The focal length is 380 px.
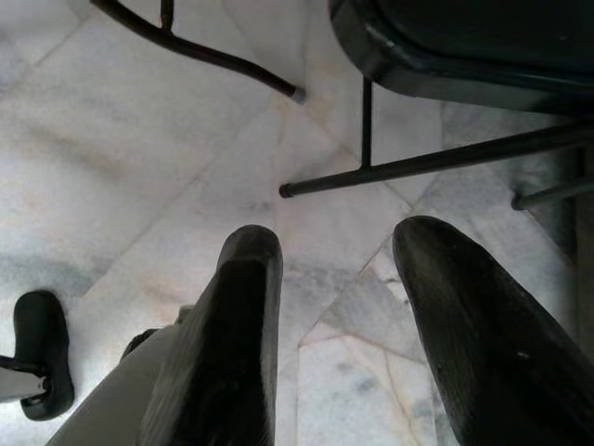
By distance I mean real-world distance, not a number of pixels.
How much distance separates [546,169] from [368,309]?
0.45 meters

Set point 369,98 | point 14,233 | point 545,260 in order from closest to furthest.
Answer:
1. point 369,98
2. point 14,233
3. point 545,260

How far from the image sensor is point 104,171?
24.77 inches

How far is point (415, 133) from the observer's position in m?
0.69

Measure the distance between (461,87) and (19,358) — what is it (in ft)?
2.30

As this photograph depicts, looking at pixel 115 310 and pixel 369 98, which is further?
pixel 115 310

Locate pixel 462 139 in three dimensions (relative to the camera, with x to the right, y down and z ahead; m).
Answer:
(0.316, -0.153, 0.702)

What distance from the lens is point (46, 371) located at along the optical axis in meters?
0.58

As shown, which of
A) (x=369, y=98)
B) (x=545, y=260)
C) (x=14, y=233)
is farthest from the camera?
(x=545, y=260)

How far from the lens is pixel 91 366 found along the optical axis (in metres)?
0.62

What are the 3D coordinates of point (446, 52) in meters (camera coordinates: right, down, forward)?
(0.102, -0.113, 0.248)

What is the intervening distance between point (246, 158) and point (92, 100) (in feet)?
0.91

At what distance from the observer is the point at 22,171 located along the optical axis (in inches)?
24.33

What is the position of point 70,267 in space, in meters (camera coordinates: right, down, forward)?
(-0.375, 0.076, 0.620)

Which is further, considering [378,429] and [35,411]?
[378,429]

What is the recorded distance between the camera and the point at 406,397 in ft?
2.20

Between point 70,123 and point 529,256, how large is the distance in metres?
0.86

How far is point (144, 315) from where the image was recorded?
629 mm

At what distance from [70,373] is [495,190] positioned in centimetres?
81.8

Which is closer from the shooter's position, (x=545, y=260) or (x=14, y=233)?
(x=14, y=233)

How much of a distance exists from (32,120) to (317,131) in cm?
48.3

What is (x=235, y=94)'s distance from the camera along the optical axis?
653mm

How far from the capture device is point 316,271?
66.4 cm
